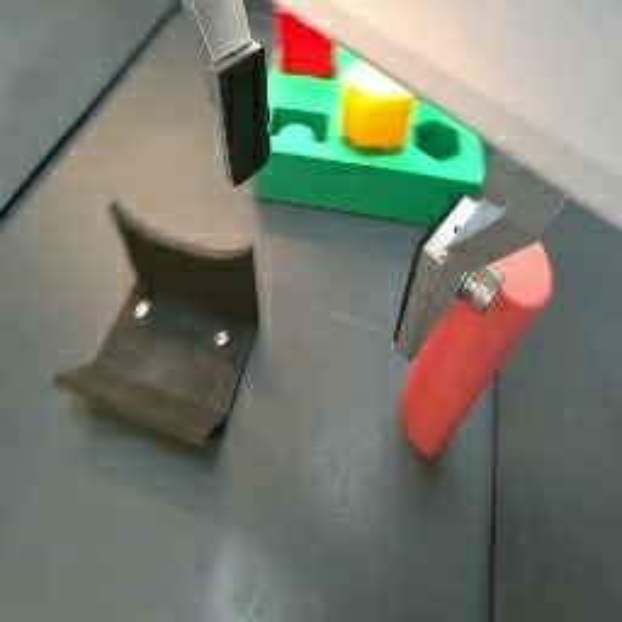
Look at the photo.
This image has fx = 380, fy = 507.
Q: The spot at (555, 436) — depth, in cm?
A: About 26.2 cm.
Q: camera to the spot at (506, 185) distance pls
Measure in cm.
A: Approximately 8.6 cm.
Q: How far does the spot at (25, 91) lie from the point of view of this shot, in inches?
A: Somewhere near 16.6 in.
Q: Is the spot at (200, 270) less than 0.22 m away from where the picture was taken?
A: No
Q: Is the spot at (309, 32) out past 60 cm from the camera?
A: No
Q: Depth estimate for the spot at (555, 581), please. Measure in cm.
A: The depth is 22.6 cm.
